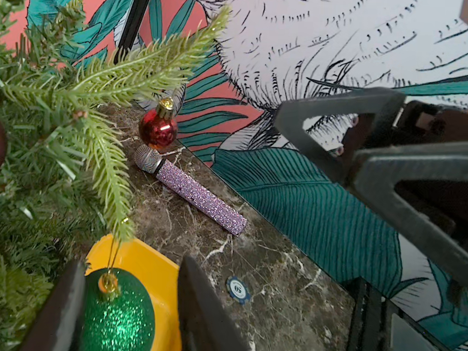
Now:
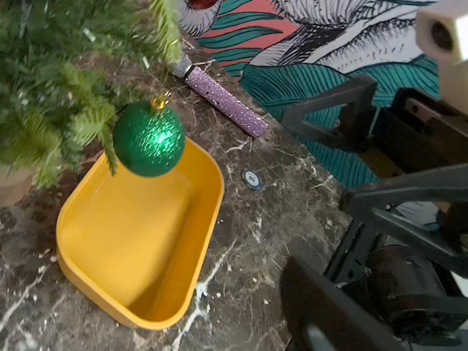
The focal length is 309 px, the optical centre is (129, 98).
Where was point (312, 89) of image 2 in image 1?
[285, 173]
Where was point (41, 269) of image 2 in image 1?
out of view
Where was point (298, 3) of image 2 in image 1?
[258, 90]
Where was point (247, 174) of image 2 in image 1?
[232, 284]
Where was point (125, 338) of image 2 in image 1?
out of view
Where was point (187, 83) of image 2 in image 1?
[159, 178]
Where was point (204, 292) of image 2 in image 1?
out of view
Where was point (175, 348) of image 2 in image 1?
out of view
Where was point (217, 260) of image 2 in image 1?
out of view
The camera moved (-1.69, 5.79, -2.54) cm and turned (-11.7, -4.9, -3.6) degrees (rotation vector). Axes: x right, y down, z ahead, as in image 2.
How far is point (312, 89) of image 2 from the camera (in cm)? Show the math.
Match in image 1: (285, 173)
Lens distortion: small, but non-square pixels can throw off triangulation
Depth by eye ≈ 68.9 cm
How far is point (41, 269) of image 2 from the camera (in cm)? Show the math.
Match in image 1: out of view, so can't triangulate
Depth by eye ≈ 35.2 cm
